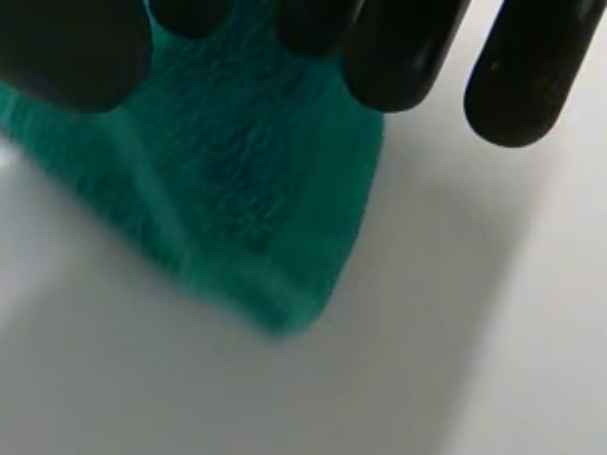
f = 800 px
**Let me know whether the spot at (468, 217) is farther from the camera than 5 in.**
yep

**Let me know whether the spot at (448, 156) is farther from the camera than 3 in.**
yep

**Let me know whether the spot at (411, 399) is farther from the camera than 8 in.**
nope

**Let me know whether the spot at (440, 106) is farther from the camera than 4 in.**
yep

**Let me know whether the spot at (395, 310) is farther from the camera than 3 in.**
yep

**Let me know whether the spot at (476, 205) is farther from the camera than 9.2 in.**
nope

